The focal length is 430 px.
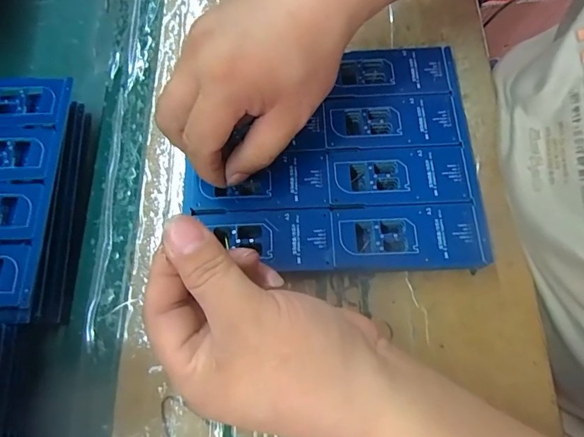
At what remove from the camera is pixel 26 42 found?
34.6 centimetres

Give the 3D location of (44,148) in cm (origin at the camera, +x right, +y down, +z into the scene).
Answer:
(-16.8, -4.8, 28.4)

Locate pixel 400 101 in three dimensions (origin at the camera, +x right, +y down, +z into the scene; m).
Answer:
(0.077, -0.083, 0.301)

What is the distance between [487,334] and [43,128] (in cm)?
32.3

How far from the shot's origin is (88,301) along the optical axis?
0.281 metres

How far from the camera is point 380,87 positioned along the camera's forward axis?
0.305m

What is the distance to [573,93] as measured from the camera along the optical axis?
26.7cm

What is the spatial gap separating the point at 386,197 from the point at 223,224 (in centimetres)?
10.7

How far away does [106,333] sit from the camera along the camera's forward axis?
0.896 feet

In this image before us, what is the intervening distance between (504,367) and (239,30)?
0.807ft

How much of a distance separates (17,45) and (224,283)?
30.8 cm

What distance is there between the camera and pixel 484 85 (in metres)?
0.322

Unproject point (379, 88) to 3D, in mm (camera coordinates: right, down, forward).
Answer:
(62, -94, 305)

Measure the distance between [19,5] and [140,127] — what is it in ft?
0.553

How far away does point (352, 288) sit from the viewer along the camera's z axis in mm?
278

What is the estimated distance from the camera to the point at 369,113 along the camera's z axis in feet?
0.977

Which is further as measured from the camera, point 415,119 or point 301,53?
point 415,119

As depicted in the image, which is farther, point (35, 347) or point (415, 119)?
point (415, 119)

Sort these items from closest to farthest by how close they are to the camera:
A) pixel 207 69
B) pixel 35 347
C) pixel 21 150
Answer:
pixel 207 69 → pixel 35 347 → pixel 21 150

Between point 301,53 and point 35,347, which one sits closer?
point 301,53

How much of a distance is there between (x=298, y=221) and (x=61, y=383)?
176 mm

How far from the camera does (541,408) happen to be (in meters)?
0.249

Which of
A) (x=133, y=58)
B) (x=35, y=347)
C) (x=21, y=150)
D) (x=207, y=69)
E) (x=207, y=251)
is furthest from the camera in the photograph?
(x=133, y=58)
